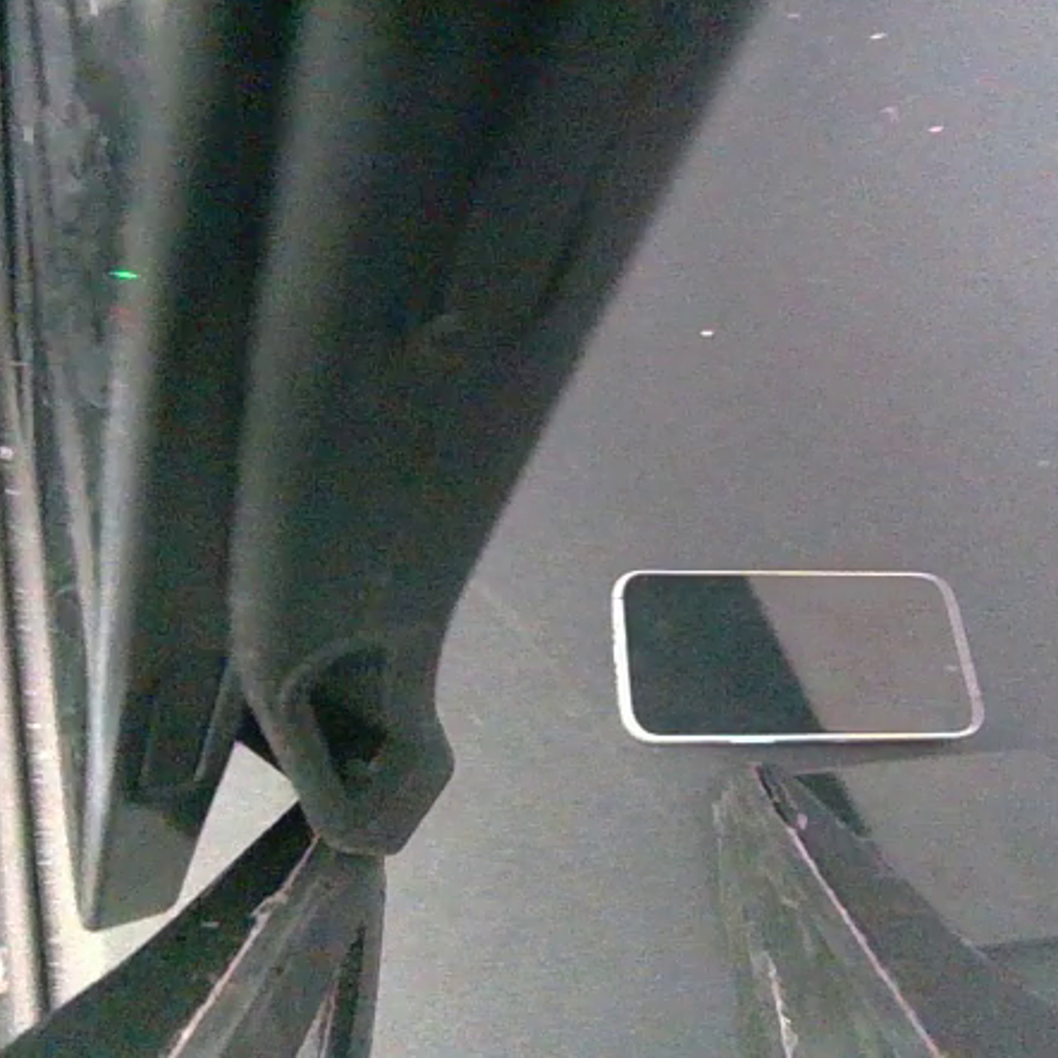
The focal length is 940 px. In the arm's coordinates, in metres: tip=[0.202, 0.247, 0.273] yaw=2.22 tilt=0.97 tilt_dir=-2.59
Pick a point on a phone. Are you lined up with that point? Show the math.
Phone: pixel (794, 655)
Spot straight below the gripper: (448, 953)
Gap right in the image ~ 0.136 m
Gap up in the image ~ 0.110 m
Image right, in the arm's axes = (cos(yaw), sin(yaw)) = (cos(2.22), sin(2.22)) = (-0.605, 0.797)
Image up, in the arm's axes = (-sin(yaw), cos(yaw)) = (-0.797, -0.605)
Move = gap right * image right + gap up * image up = 0.136 * (-0.605, 0.797) + 0.110 * (-0.797, -0.605) = (-0.170, 0.042) m
New position = tip + move = (0.202, 0.247) + (-0.170, 0.042) = (0.032, 0.289) m
Distance to move = sqrt((-0.170)**2 + 0.042**2) = 0.175 m
Lined up (within 0.02 m)? 0.175 >= 0.02, so no
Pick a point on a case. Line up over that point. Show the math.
Case: pixel (970, 849)
Spot straight below the gripper: (448, 953)
Gap right in the image ~ 0.197 m
Gap up in the image ~ 0.036 m
Image right, in the arm's axes = (cos(yaw), sin(yaw)) = (cos(2.22), sin(2.22)) = (-0.605, 0.797)
Image up, in the arm's axes = (-sin(yaw), cos(yaw)) = (-0.797, -0.605)
Move = gap right * image right + gap up * image up = 0.197 * (-0.605, 0.797) + 0.036 * (-0.797, -0.605) = (-0.148, 0.135) m
New position = tip + move = (0.202, 0.247) + (-0.148, 0.135) = (0.054, 0.382) m
Distance to move = sqrt((-0.148)**2 + 0.135**2) = 0.200 m
Lined up before moving (within 0.02 m)? 0.200 >= 0.02, so no
